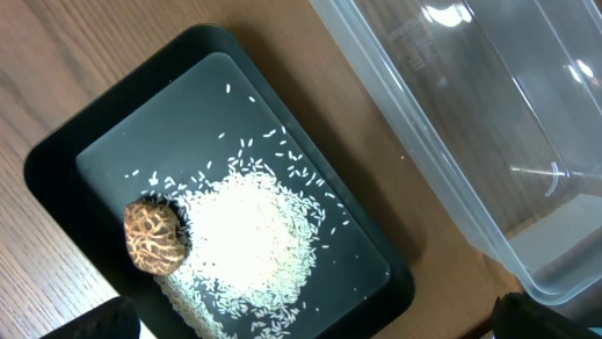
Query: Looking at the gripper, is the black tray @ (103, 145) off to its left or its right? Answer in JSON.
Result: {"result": "left"}
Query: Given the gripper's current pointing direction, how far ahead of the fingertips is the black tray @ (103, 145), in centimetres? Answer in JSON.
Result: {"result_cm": 22.2}
